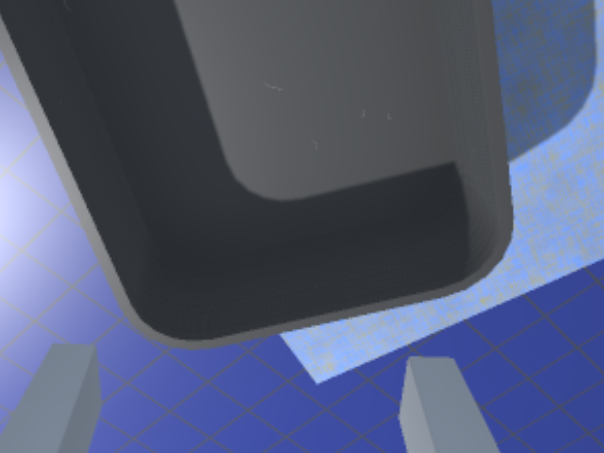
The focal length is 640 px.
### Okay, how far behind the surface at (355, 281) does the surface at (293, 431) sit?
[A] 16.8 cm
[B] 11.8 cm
[B]

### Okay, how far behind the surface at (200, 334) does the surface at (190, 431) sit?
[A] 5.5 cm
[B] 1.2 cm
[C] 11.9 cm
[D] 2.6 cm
[C]

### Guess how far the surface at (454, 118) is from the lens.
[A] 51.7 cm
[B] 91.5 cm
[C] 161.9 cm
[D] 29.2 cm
[D]

